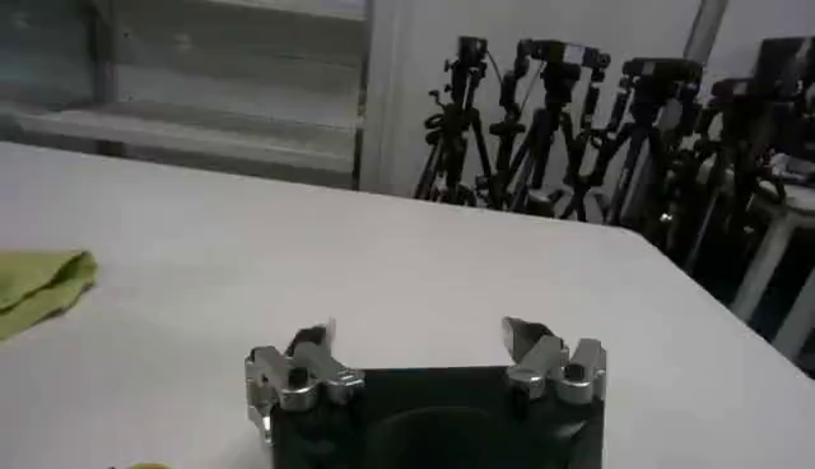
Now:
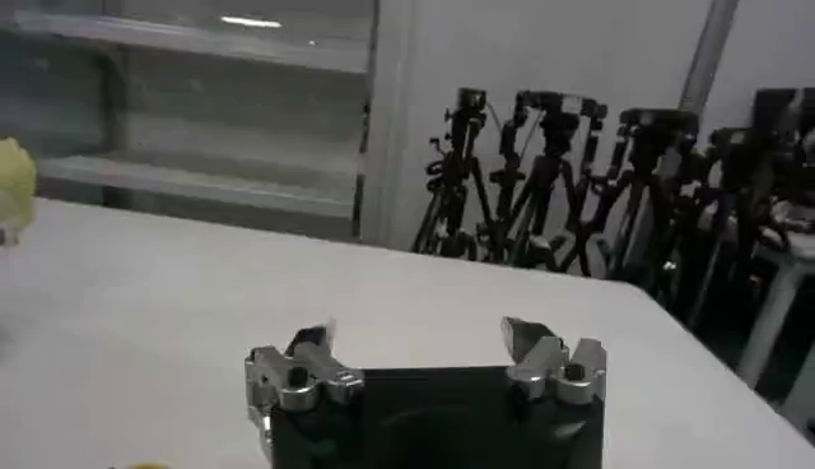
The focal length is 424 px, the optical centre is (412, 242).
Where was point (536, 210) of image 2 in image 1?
[535, 164]
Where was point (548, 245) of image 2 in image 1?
[546, 198]
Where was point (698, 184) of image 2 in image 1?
[698, 137]
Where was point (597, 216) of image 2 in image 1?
[596, 169]
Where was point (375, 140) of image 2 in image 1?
[374, 92]
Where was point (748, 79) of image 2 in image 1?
[754, 27]
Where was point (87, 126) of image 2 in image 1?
[74, 78]
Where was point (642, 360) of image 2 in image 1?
[638, 298]
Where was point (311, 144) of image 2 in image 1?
[307, 97]
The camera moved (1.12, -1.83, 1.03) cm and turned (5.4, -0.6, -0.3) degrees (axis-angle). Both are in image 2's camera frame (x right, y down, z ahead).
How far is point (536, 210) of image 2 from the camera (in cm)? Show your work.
Same point in image 1: (535, 164)
Lens distortion: small
Corrected for the turn = (535, 164) rotated by (-5.4, 0.6, 0.3) degrees = (539, 205)
Parallax in y = 205 - 210 = -5 px, too small to triangulate
Depth by eye ~ 124.2 cm
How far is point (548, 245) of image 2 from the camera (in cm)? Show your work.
Same point in image 1: (546, 198)
Lens distortion: small
Corrected for the turn = (546, 198) rotated by (-5.4, 0.6, 0.3) degrees = (550, 239)
Parallax in y = 239 - 245 = -6 px, too small to triangulate
Depth by eye ~ 130.2 cm
